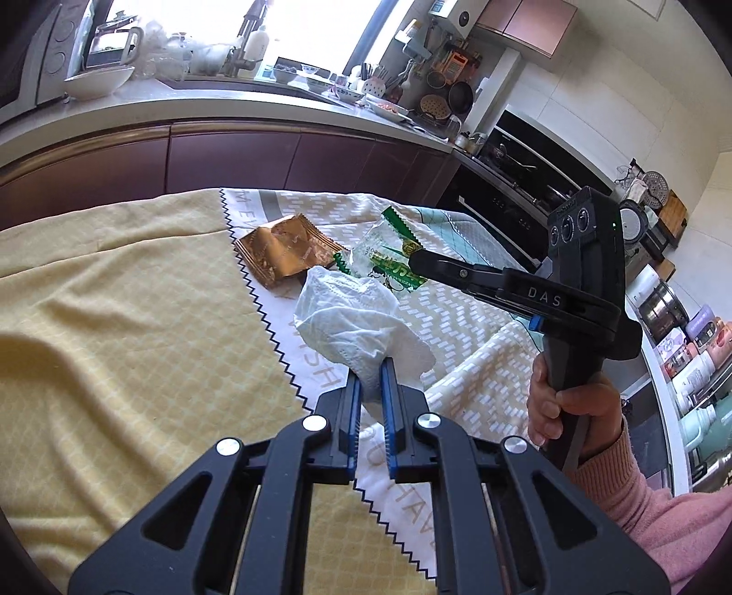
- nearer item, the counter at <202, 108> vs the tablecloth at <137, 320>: tablecloth
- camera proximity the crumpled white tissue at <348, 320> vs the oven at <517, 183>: crumpled white tissue
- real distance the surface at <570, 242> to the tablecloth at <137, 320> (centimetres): 34
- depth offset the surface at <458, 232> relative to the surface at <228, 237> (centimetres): 29
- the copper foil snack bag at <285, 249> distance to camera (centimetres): 26
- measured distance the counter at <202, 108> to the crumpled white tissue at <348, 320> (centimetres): 54
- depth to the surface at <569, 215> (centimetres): 17
